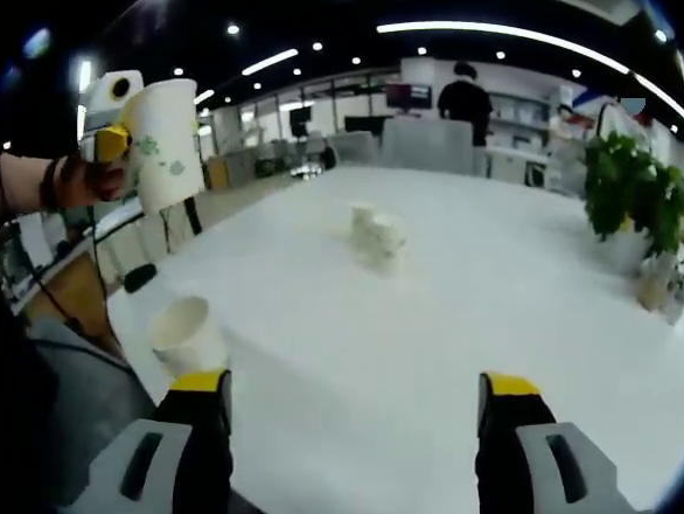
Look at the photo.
The range from the camera to the spot at pixel (383,455) is 15.4 cm.
Depth-wise, of the spot at pixel (250,289) and the spot at pixel (412,119), the nearer is the spot at pixel (250,289).
Judging by eye, the spot at pixel (294,145) is 487.6 cm from the camera.
From the viewpoint of this photo, the spot at pixel (299,130) is 435.8 cm away.
Between the spot at pixel (376,91) and the spot at pixel (176,148), the nearer to the camera turns out to be the spot at pixel (176,148).
